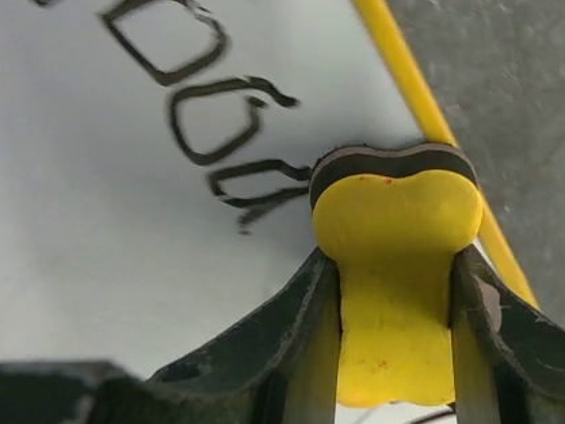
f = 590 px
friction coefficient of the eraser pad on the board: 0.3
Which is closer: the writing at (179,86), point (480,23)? The writing at (179,86).
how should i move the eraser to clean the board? keep its dark felt side flat on the board and wipe over the marks with light, even pressure.
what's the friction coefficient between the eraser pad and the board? it's 0.3
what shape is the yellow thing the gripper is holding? it's a rounded block that narrows in the middle, a bit like a peanut or hourglass.
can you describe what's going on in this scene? a dark gripper is holding a yellow eraser with a dark pad against a white board with a yellow edge. there are dark handwritten marks on the board next to the eraser, and a grey surface shows past the board's edge.
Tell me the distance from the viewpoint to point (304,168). 5.6 inches.
